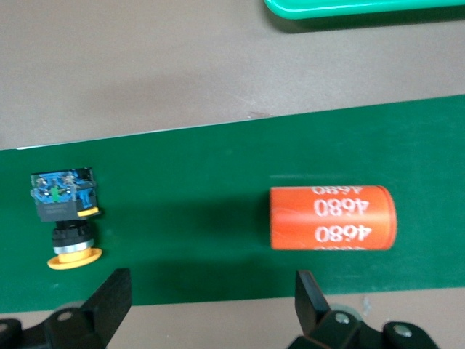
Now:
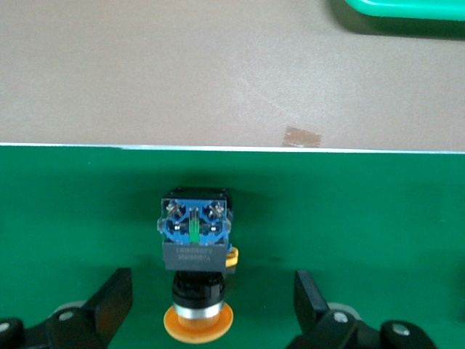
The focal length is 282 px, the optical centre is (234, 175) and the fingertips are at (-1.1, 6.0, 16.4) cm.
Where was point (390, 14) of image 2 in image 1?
[307, 16]
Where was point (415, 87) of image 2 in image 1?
[342, 67]
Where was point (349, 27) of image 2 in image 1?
[284, 29]
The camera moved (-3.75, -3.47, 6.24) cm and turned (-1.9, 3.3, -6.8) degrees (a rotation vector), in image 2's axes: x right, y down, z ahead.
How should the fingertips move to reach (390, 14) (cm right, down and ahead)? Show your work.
In image 1: (307, 16)
Lens distortion: small
Corrected for the turn = (307, 16) rotated by (1.9, -3.3, 6.8) degrees = (310, 15)
Parallax in x = 310 - 390 = -80 px
Pixels from centre = 310 - 234 = 76 px
Depth = (focal length · move right - pixels from centre · move ahead) / parallax = (282 · (-3.75) - 76 · 6.24) / (-80) = (-1057.5 - 474.24) / (-80) = -1531.74 / (-80) = 19.1 cm
Right of the camera ≈ 10.7 cm
Down from the camera ≈ -11.0 cm
Offset = (right, down, depth) - fingertips = (10.7, -11.0, 19.1) - (-1.1, 6.0, 16.4) = (11.8, -17.0, 2.7) cm
If I closed now, would that point be between the fingertips? no
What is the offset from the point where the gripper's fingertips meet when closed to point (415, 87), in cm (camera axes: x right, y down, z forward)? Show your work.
In image 1: (342, 67)
Lens distortion: small
Corrected for the turn = (342, 67) rotated by (1.9, -3.3, 6.8) degrees = (337, 71)
Parallax in x = 337 - 415 = -78 px
Pixels from centre = 337 - 234 = 103 px
Depth = (focal length · move right - pixels from centre · move ahead) / parallax = (282 · (-3.75) - 103 · 6.24) / (-78) = (-1057.5 - 642.72) / (-78) = -1700.22 / (-78) = 21.8 cm
Right of the camera ≈ 14.2 cm
Down from the camera ≈ -6.9 cm
Offset = (right, down, depth) - fingertips = (14.2, -6.9, 21.8) - (-1.1, 6.0, 16.4) = (15.3, -12.9, 5.4) cm
If I closed now, would that point be between the fingertips? no
